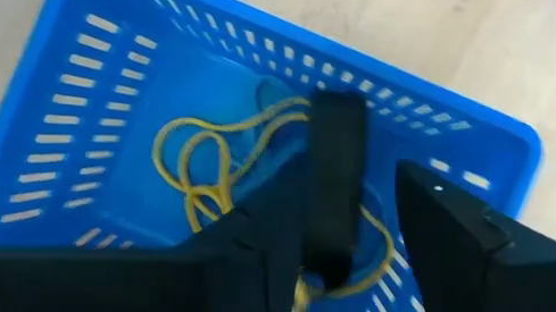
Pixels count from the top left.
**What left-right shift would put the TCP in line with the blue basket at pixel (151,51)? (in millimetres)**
left 79 mm

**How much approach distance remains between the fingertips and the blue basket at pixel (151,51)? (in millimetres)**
56 mm

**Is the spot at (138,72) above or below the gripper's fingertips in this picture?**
above

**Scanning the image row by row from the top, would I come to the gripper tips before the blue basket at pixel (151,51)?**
no

